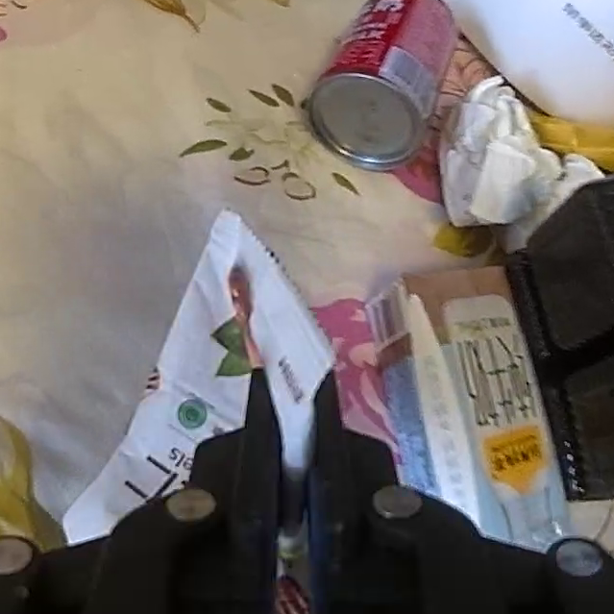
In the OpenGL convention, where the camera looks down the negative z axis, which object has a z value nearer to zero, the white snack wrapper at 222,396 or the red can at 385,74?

The white snack wrapper.

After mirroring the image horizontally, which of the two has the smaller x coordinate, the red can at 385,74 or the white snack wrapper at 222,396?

The red can.

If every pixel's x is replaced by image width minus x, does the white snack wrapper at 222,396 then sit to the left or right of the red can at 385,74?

Right.

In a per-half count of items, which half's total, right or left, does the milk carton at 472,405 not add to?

Left.

